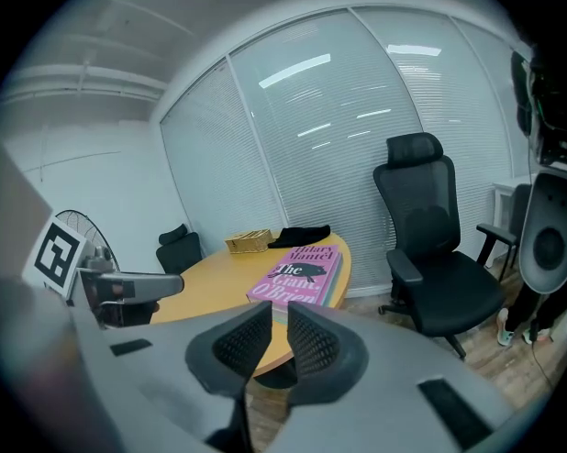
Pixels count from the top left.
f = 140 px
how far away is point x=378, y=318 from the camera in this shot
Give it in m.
0.761 m.
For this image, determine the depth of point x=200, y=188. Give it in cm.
116.1 cm.
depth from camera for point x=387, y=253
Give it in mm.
521 mm.
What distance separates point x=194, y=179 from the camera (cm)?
115.2 cm.
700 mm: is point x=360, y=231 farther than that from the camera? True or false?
True.
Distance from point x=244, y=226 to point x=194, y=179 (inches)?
27.0 in.
